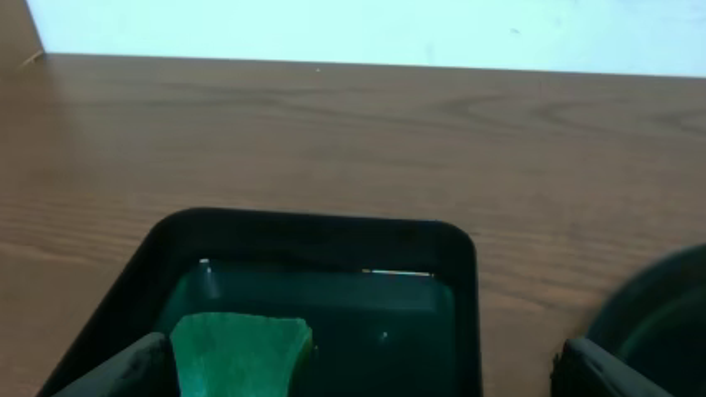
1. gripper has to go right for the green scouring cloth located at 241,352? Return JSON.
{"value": false}
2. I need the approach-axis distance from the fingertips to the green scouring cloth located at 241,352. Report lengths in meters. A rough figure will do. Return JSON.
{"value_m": 0.12}
